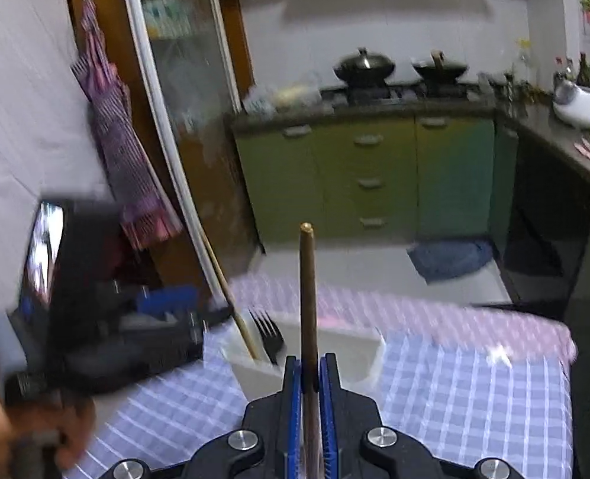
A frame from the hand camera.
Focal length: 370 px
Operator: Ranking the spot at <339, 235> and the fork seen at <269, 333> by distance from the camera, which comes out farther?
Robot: The spot at <339, 235>
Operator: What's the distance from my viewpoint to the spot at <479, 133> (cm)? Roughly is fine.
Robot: About 155 cm
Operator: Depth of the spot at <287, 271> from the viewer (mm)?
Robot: About 1975 mm
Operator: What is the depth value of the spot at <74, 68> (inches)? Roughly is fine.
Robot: About 43 in
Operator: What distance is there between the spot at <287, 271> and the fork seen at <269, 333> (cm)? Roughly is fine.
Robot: About 161 cm
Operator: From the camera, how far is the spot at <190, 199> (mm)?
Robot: About 1343 mm
